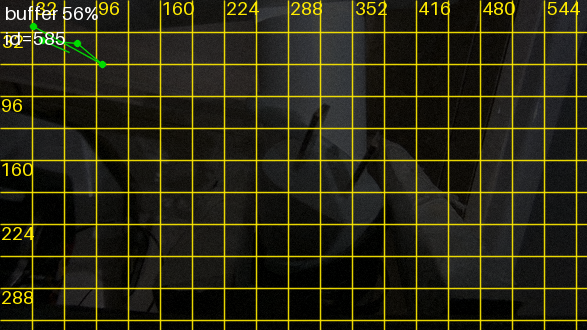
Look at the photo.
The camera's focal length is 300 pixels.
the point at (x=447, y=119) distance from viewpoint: 502 mm.
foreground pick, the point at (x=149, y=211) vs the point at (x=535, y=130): The point at (x=535, y=130).
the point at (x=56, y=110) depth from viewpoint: 709 mm.
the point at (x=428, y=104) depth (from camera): 547 mm.
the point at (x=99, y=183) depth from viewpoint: 574 mm.
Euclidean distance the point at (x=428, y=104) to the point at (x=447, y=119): 59 mm.
